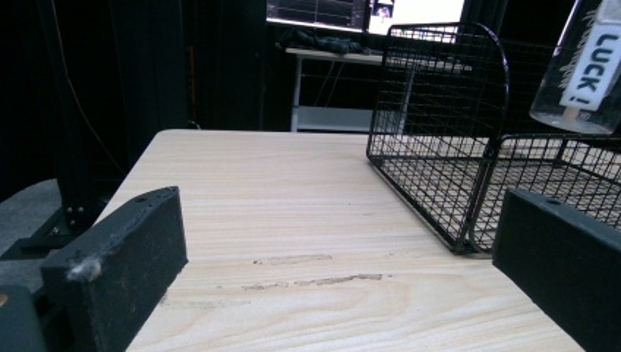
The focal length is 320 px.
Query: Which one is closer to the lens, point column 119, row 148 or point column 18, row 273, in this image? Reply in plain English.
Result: Point column 18, row 273 is nearer.
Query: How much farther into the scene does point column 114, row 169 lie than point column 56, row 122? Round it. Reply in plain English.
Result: That's about 0.3 meters.
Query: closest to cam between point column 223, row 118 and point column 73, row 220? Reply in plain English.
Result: Looks like point column 73, row 220.
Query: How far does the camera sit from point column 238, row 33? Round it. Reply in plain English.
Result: About 1.5 meters.
